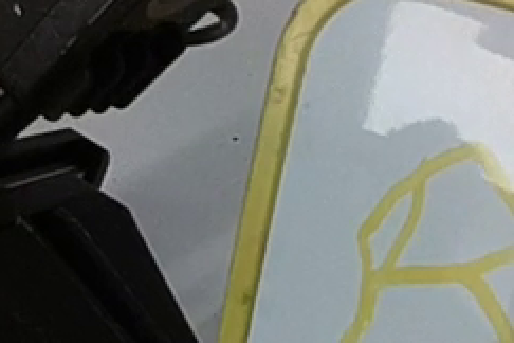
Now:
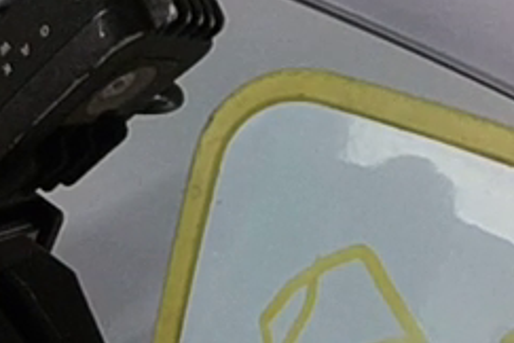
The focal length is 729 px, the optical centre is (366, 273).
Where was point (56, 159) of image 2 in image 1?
[111, 72]
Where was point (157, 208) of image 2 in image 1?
[195, 165]
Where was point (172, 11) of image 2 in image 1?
out of view
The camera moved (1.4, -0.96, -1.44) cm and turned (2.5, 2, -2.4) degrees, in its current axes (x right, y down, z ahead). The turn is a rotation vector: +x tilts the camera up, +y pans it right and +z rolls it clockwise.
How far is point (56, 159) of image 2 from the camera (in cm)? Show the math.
In image 1: (111, 72)
Lens distortion: too large to triangulate
Depth ≈ 13.2 cm
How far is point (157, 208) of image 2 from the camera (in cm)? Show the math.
In image 1: (195, 165)
Lens distortion: too large to triangulate
Depth ≈ 40.6 cm
